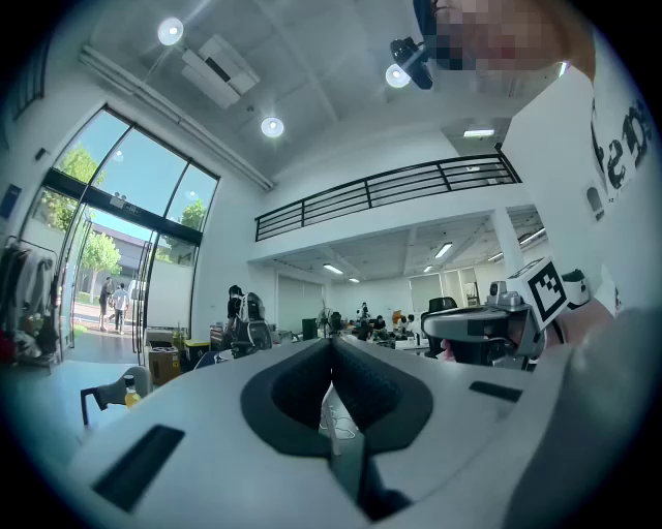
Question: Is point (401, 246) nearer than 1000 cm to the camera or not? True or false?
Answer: true

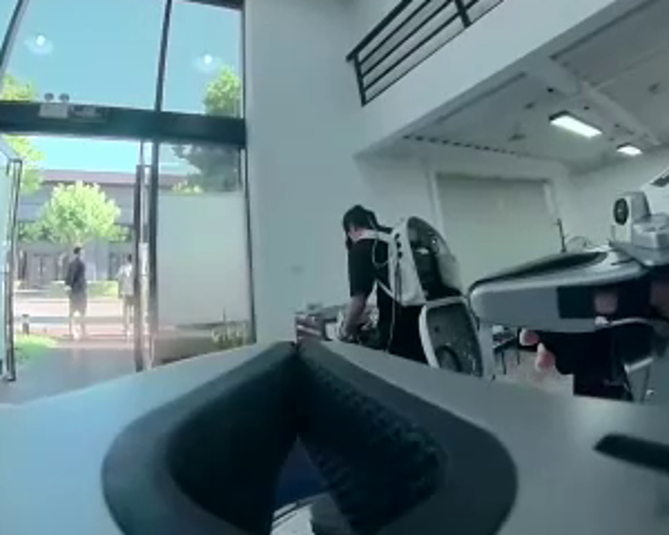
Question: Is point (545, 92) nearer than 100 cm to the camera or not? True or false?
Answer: false

